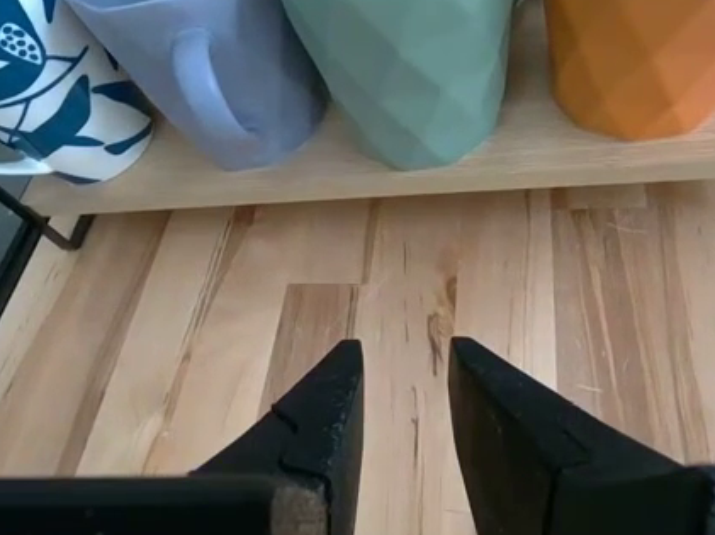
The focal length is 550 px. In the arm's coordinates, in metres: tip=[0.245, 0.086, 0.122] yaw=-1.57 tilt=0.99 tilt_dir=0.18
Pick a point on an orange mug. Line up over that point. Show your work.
Orange mug: pixel (659, 22)
Where the gripper would land: (471, 500)
Error right in the image ≈ 0.085 m
Error up in the image ≈ 0.118 m
Image right, in the arm's axes = (cos(yaw), sin(yaw)) = (cos(-1.57), sin(-1.57)) = (0.001, -1.000)
Image up, in the arm's axes = (-sin(yaw), cos(yaw)) = (1.000, 0.001)
Move = error right × image right + error up × image up = 0.085 × (0.001, -1.000) + 0.118 × (1.000, 0.001) = (0.118, -0.085) m
Target = tip + move = (0.245, 0.086) + (0.118, -0.085) = (0.363, 0.001) m
Distance to move = √(0.118² + (-0.085)²) = 0.145 m
Lined up to begin with (within 0.02 m)? 0.145 ≥ 0.02, so no
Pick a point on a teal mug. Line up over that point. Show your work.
Teal mug: pixel (399, 21)
Where the gripper would land: (471, 500)
Error right in the image ≈ 0.003 m
Error up in the image ≈ 0.119 m
Image right, in the arm's axes = (cos(yaw), sin(yaw)) = (cos(-1.57), sin(-1.57)) = (0.001, -1.000)
Image up, in the arm's axes = (-sin(yaw), cos(yaw)) = (1.000, 0.001)
Move = error right × image right + error up × image up = 0.003 × (0.001, -1.000) + 0.119 × (1.000, 0.001) = (0.119, -0.003) m
Target = tip + move = (0.245, 0.086) + (0.119, -0.003) = (0.364, 0.083) m
Distance to move = √(0.119² + (-0.003)²) = 0.119 m
Lined up to begin with (within 0.02 m)? 0.119 ≥ 0.02, so no
